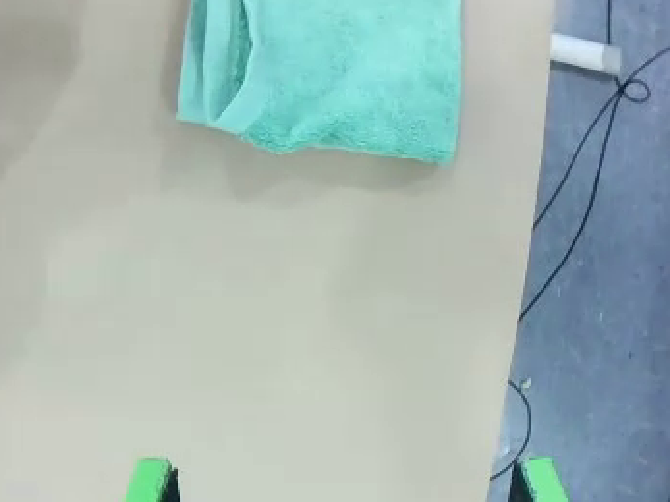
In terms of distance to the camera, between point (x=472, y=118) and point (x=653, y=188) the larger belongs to point (x=653, y=188).
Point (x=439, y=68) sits 44.1 cm from the camera.
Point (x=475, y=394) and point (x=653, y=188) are 117.4 cm apart.
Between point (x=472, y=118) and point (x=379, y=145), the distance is 7.9 cm.
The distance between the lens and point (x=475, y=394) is 47.2 cm.
